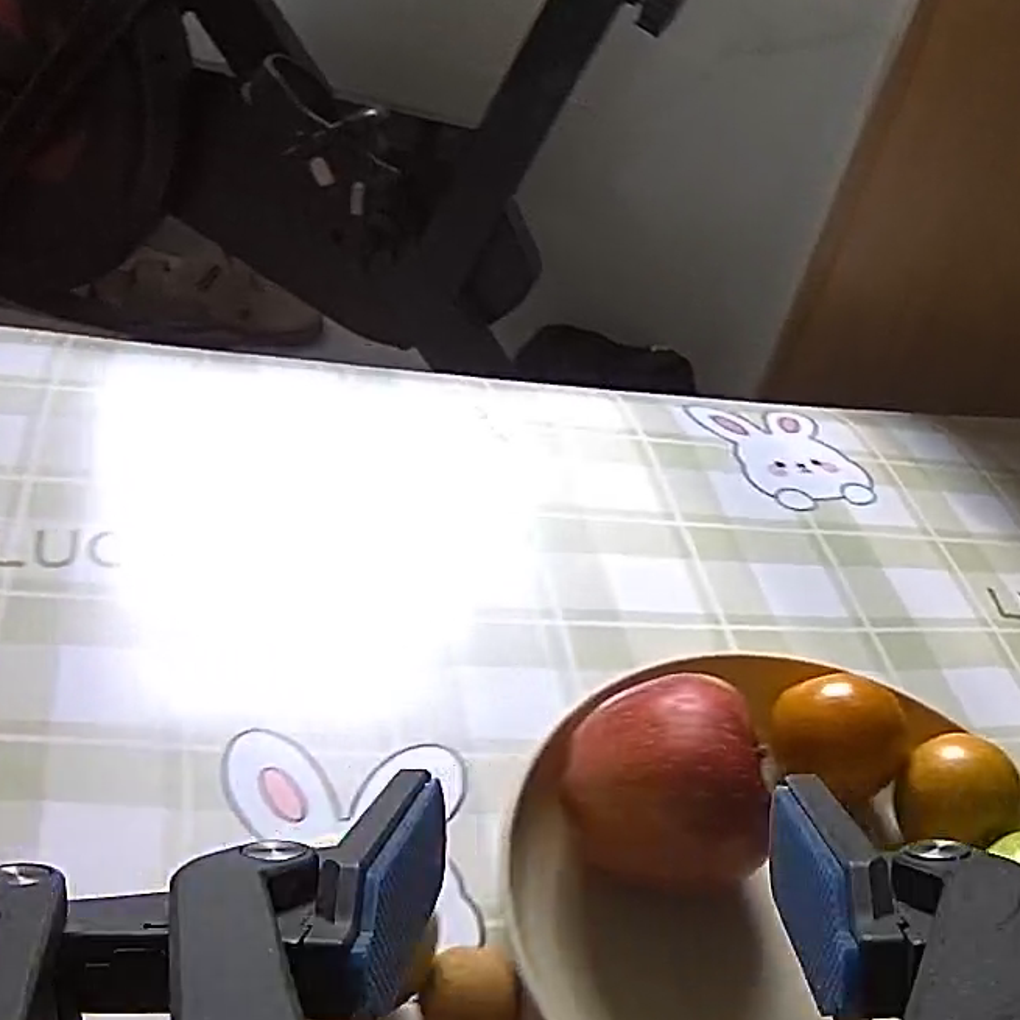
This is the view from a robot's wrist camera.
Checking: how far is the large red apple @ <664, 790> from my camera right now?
30.3 cm.

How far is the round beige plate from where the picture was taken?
30.5 cm.

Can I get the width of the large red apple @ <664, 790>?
5.5 cm.

